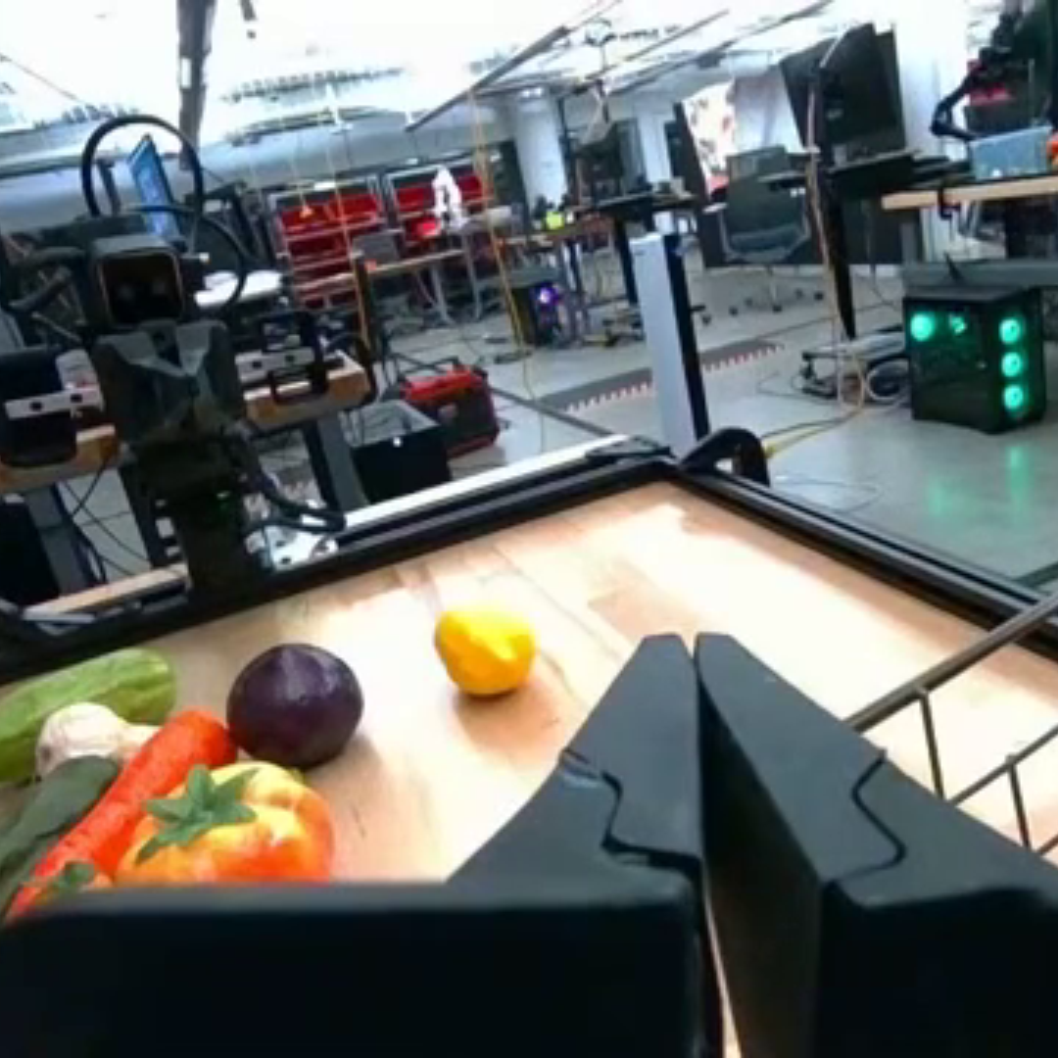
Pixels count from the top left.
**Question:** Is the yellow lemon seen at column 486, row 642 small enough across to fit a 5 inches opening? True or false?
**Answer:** True

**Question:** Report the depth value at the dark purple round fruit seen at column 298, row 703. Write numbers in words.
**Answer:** Nineteen inches

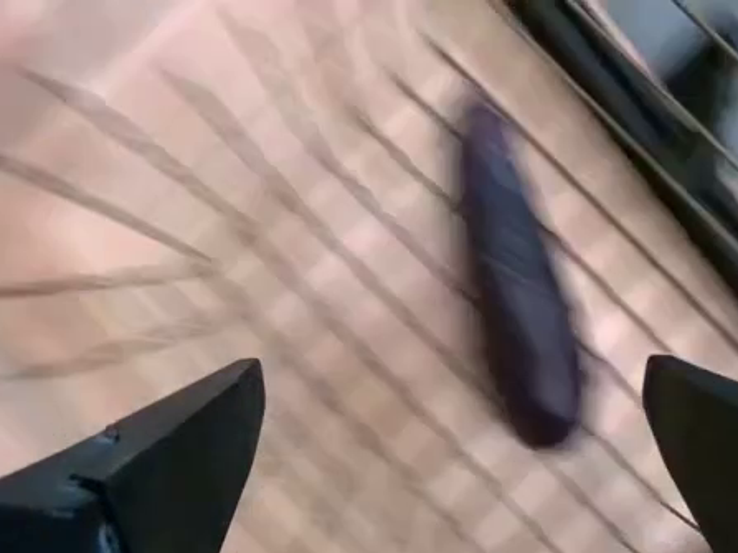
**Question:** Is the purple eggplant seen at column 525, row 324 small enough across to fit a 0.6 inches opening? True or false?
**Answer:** False

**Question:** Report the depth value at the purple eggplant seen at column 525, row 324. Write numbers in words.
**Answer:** Eight inches

